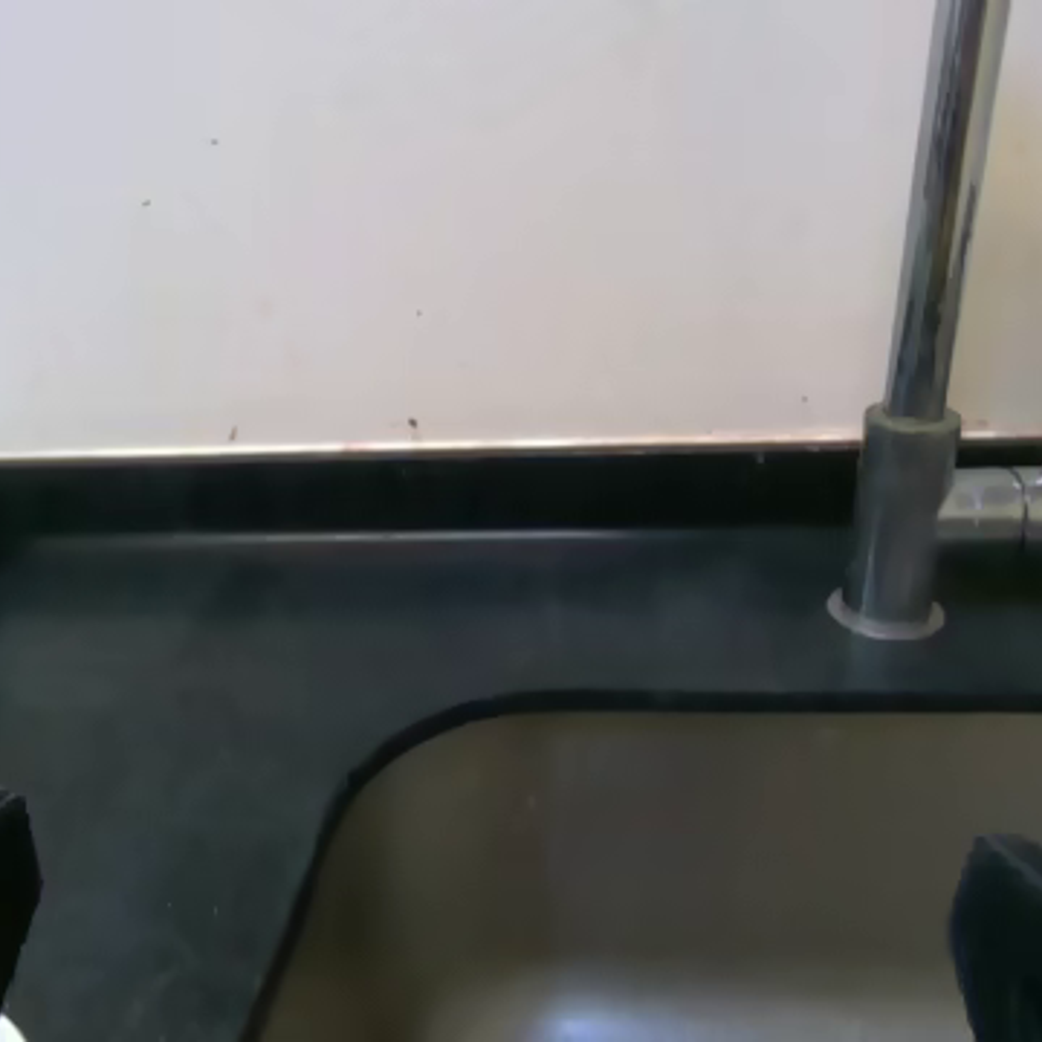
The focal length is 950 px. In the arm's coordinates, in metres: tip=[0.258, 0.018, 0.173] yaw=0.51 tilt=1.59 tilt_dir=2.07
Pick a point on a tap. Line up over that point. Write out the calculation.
Tap: pixel (910, 435)
Spot straight below the gripper: below the image
Error right in the image: about 0.163 m
Error up in the image: about 0.302 m
Image right, in the arm's axes = (cos(yaw), sin(yaw)) = (cos(0.51), sin(0.51)) = (0.873, 0.488)
Image up, in the arm's axes = (-sin(yaw), cos(yaw)) = (-0.488, 0.873)
Move = error right * image right + error up * image up = 0.163 * (0.873, 0.488) + 0.302 * (-0.488, 0.873) = (-0.005, 0.343) m
New position = tip + move = (0.258, 0.018) + (-0.005, 0.343) = (0.253, 0.361) m
Length of the move = sqrt((-0.005)^2 + 0.343^2) = 0.343 m
Lined up before the move (within 0.02 m)? 0.343 >= 0.02, so no
